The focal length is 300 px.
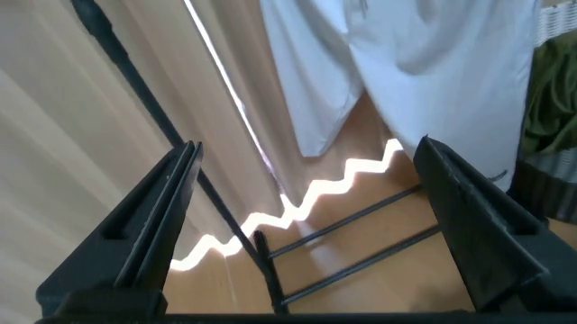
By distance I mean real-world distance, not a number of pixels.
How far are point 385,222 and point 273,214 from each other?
1.168ft

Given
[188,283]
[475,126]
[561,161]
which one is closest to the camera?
[475,126]

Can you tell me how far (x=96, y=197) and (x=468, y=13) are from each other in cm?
87.0

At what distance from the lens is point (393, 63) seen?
1.602 feet

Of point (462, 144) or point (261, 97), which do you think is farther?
point (261, 97)

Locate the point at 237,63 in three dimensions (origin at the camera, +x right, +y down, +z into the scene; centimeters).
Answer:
(-10.7, -22.1, 66.5)

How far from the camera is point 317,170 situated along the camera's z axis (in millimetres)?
941

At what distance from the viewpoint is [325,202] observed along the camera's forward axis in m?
1.023

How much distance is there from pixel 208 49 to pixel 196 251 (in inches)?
26.29

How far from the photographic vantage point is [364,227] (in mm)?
921

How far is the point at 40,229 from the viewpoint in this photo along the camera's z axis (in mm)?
763

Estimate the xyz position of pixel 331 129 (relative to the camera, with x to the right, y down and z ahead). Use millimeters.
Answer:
(108, -77, 696)

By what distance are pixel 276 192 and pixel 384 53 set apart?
1.806ft

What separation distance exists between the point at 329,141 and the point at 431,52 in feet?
1.095

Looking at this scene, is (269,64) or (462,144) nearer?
(462,144)

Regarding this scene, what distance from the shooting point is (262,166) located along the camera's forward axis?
853 millimetres

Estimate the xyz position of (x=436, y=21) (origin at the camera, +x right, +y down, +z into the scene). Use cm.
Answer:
(21.4, -19.9, 41.5)

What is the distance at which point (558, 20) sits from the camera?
653mm

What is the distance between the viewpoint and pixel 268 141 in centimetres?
80.8

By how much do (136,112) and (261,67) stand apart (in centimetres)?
30.0

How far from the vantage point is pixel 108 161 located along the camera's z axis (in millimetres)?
717

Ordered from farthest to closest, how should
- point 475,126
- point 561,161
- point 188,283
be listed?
point 188,283 → point 561,161 → point 475,126

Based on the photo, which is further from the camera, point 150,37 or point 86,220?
point 86,220
